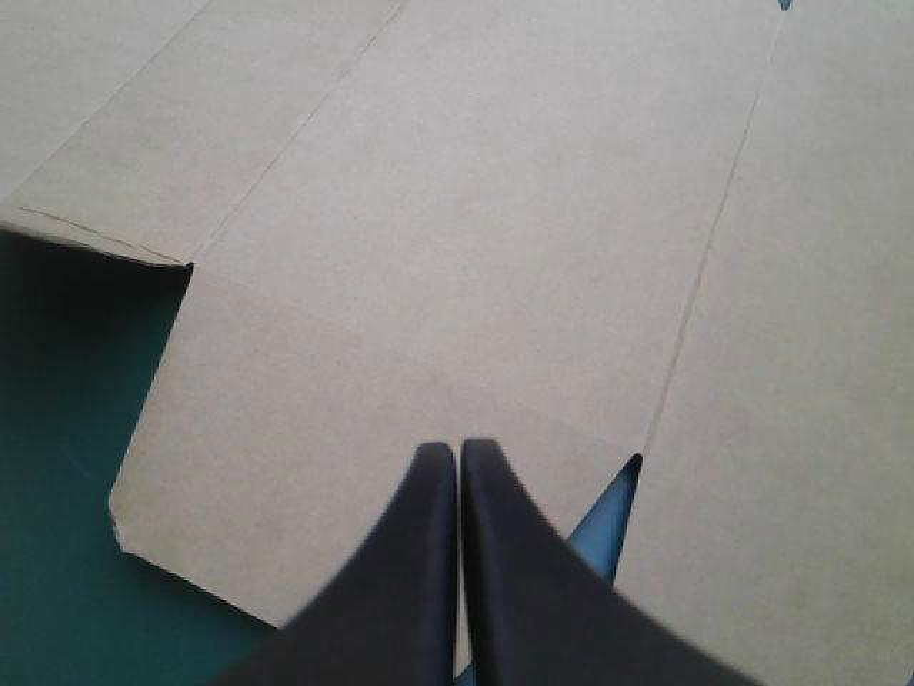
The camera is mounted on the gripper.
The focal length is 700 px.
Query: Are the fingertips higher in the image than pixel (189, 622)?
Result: Yes.
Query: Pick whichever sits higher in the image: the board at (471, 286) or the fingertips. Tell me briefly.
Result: The board at (471, 286) is higher in the image.
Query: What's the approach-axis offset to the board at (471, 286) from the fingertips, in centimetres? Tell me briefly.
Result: Still 15.5 cm.
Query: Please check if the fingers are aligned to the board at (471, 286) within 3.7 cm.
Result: Yes.
